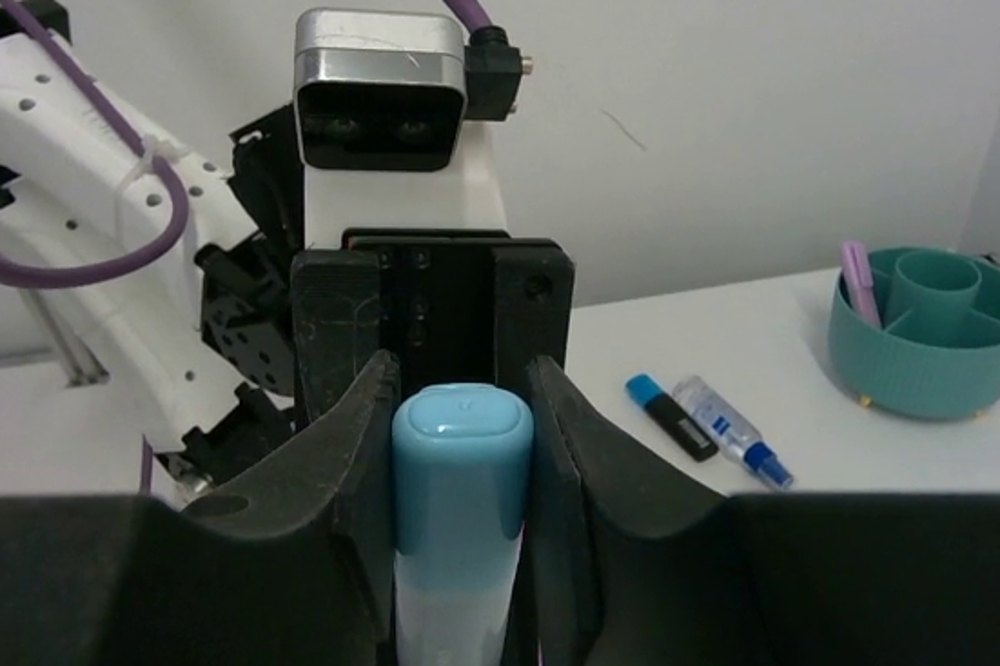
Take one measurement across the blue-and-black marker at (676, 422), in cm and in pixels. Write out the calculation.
Real span ≈ 10.4 cm
Opposite edges: (631, 377), (711, 457)
Apparent span = sqrt((711 - 631)^2 + (457 - 377)^2) = 113 px
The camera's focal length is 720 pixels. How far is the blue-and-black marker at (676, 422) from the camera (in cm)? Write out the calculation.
Depth = focal length * real span / apparent span = 720 * 10.4 / 113 = 66.3 cm
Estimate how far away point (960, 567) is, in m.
0.032
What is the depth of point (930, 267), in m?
0.610
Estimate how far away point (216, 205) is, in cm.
33.9
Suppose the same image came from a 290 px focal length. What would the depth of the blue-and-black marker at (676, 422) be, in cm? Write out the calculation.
Depth = focal length * real span / apparent span = 290 * 10.4 / 113 = 26.7 cm
